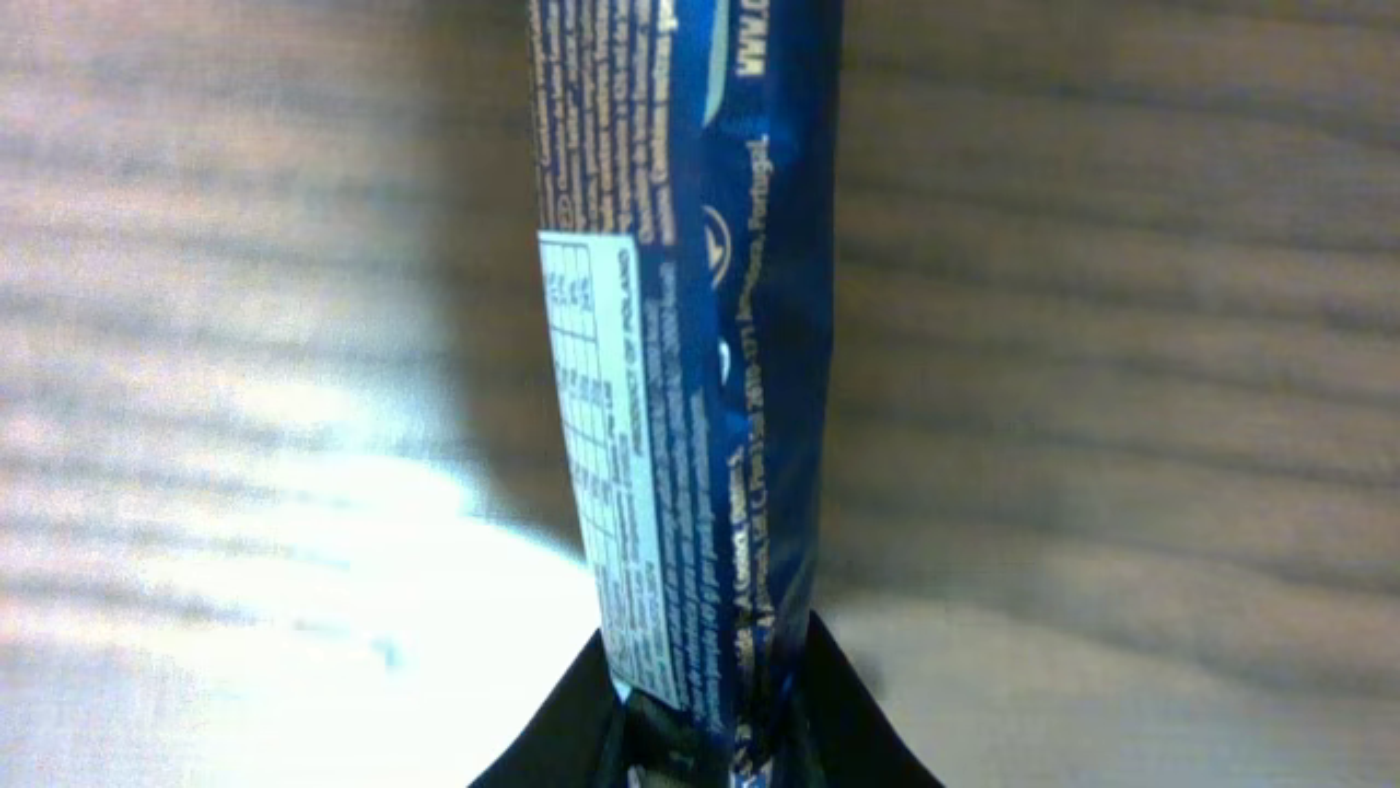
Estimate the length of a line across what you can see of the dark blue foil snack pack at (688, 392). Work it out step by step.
Real span ≈ 2.3 cm
Edges: (558, 392), (825, 392)
Apparent span = 825 − 558 = 267 px
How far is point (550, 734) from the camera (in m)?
0.061
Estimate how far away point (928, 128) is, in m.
0.079
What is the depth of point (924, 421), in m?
0.092
